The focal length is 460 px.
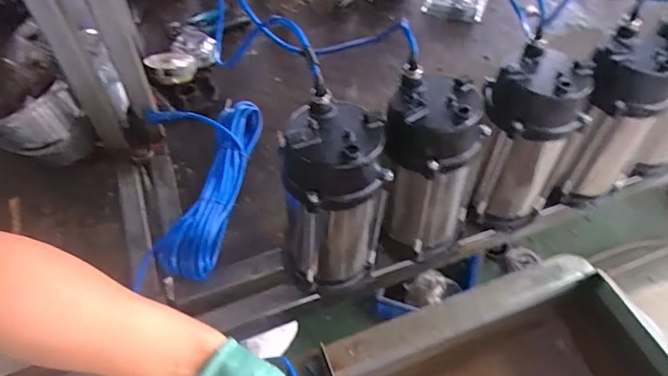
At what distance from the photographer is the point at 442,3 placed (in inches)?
43.04

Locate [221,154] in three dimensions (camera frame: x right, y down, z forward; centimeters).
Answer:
(-19.2, -5.6, 78.4)

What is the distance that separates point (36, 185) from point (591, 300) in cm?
95.3

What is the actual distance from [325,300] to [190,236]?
223mm

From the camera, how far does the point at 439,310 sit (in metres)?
0.649

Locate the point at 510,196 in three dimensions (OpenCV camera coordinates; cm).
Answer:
(27.7, 1.3, 72.2)

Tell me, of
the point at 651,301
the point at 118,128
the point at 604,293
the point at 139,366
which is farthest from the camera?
the point at 651,301

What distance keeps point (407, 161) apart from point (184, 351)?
0.322 metres

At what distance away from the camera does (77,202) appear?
0.763 meters

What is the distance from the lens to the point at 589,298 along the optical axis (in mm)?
669

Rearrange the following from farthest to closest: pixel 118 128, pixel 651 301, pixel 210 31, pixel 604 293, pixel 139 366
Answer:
1. pixel 651 301
2. pixel 210 31
3. pixel 118 128
4. pixel 604 293
5. pixel 139 366

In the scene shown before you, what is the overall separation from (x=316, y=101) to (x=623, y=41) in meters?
0.430

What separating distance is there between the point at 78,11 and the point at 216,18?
344 mm

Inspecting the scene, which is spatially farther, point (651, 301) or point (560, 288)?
point (651, 301)

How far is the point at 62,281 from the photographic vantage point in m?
0.397

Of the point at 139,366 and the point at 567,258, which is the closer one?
the point at 139,366

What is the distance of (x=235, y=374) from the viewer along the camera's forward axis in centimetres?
43.9

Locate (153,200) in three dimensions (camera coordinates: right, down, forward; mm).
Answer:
(-308, 21, 784)

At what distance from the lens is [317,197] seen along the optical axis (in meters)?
0.510

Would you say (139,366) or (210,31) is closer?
(139,366)

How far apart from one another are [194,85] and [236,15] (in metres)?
0.293

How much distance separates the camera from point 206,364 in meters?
0.440

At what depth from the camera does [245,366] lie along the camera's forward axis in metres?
0.446
